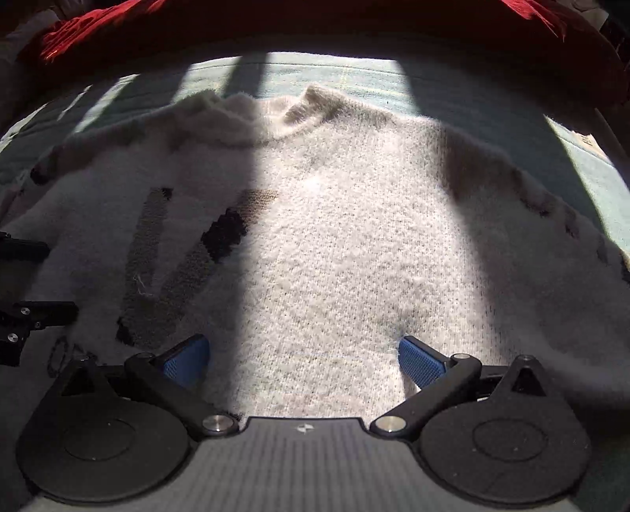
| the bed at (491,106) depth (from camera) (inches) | 10.7 |
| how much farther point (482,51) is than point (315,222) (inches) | 6.8 |
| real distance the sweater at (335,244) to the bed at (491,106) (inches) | 12.2 |
